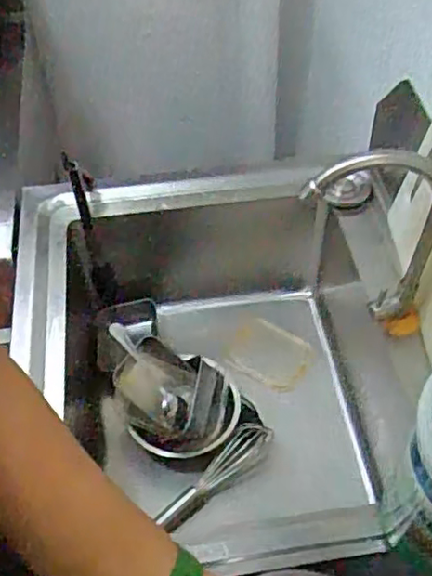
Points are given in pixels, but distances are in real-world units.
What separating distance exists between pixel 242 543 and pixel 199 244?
1.723 feet

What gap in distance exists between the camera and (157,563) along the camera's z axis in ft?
1.270

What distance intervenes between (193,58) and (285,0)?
0.255 meters

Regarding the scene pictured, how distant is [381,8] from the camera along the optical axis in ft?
3.914

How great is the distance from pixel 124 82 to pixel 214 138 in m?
0.271

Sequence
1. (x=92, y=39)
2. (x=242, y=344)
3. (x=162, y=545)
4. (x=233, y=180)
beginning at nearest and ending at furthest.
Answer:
(x=162, y=545)
(x=233, y=180)
(x=242, y=344)
(x=92, y=39)

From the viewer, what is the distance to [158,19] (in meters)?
1.387

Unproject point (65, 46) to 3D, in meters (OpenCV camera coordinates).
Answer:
(-0.340, -0.545, 1.437)

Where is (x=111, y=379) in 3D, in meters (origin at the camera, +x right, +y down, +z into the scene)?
(-0.151, 0.133, 0.903)

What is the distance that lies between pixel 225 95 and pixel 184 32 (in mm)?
215

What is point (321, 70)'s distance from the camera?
4.778 ft

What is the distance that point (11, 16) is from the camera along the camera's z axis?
126.4 cm

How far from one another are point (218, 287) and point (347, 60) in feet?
2.056

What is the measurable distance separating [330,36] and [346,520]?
3.541 feet

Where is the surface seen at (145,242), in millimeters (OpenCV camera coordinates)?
(-115, -74, 1018)

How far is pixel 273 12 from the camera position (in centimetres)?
138.6

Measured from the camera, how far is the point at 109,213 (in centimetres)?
96.3

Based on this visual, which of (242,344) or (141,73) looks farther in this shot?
(141,73)

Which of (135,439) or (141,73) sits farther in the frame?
(141,73)

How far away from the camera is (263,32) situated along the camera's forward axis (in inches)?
56.97

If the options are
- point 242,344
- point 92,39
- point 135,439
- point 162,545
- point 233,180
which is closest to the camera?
point 162,545

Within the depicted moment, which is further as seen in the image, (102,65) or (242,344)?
(102,65)

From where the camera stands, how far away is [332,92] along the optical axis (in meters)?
1.498
